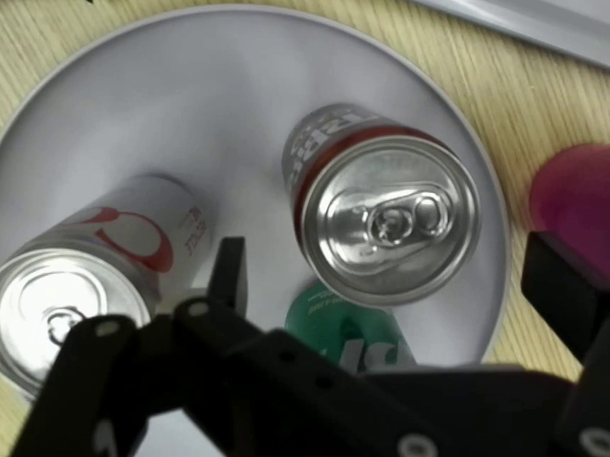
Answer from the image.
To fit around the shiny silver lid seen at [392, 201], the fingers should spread 5.6 cm.
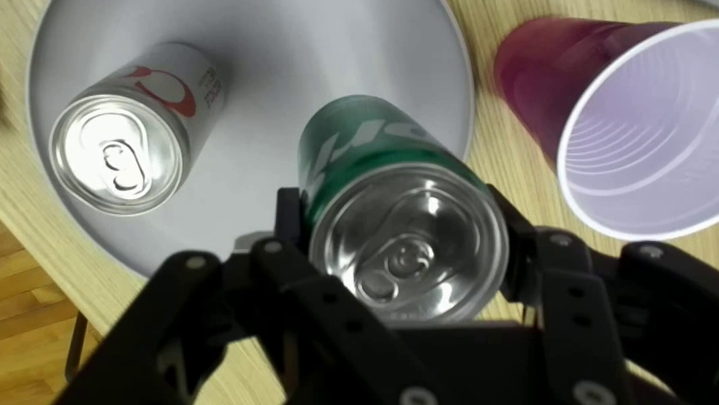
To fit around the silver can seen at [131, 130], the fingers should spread 5.1 cm.
